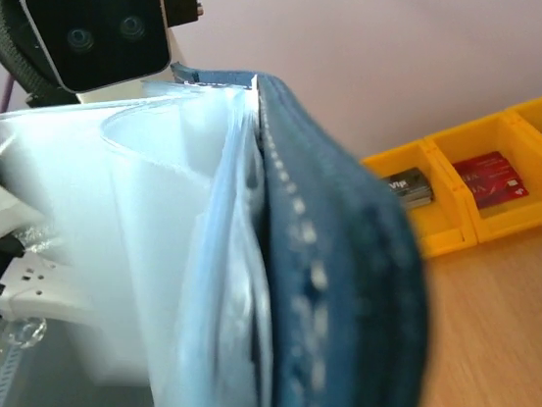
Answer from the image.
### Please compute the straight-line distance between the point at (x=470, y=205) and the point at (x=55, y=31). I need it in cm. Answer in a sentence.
They're about 50.9 centimetres apart.

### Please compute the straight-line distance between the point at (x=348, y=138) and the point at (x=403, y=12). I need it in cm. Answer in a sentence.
They're about 21.2 centimetres apart.

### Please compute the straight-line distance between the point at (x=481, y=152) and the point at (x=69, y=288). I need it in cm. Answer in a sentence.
They're about 62.8 centimetres apart.

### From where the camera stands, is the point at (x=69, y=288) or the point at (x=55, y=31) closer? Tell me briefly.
Closer: the point at (x=55, y=31)

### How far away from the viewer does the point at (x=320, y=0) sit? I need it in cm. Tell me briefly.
53.0 centimetres or so.

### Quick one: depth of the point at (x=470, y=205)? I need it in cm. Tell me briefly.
About 50.9 centimetres.

